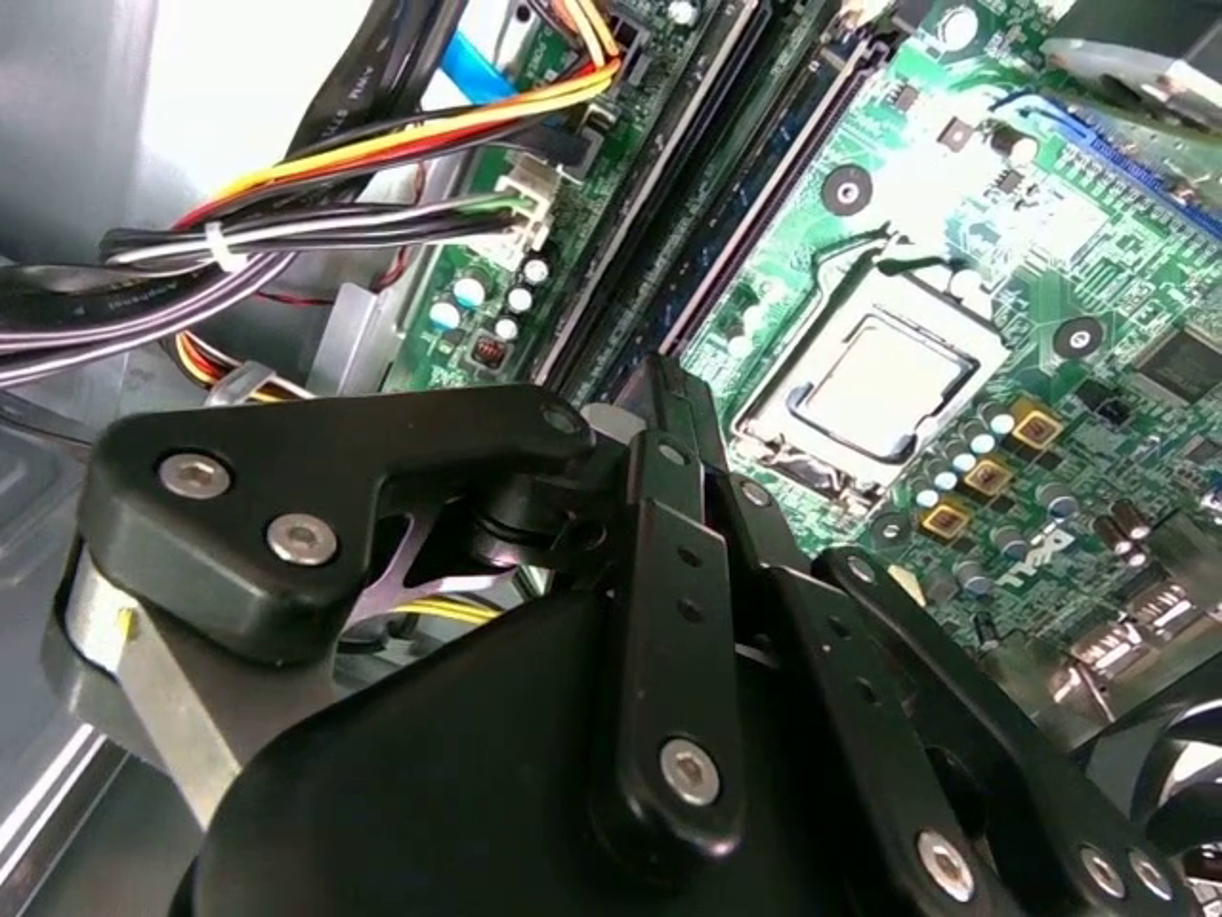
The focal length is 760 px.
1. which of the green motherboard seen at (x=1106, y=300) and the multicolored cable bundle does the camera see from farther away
the green motherboard
